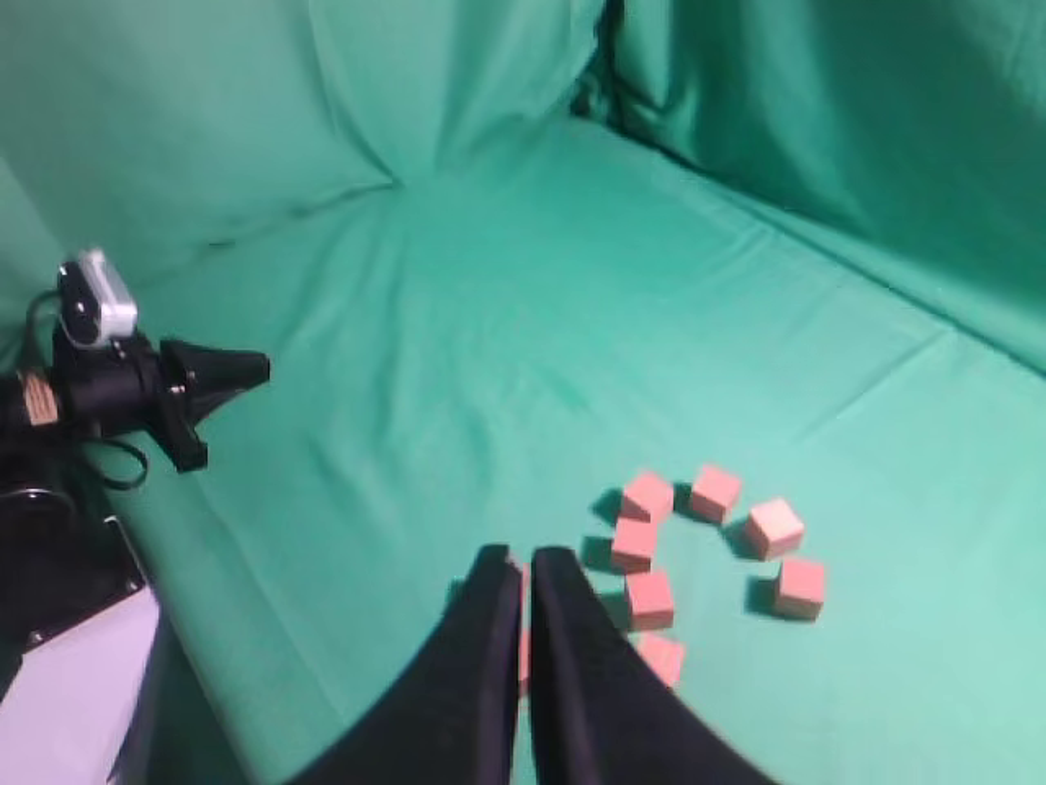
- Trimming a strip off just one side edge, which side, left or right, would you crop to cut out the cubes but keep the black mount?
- Right.
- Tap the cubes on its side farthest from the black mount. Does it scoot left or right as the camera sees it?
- Left.
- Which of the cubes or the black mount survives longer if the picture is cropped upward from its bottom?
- The black mount.
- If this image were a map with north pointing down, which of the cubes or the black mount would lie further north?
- The cubes.
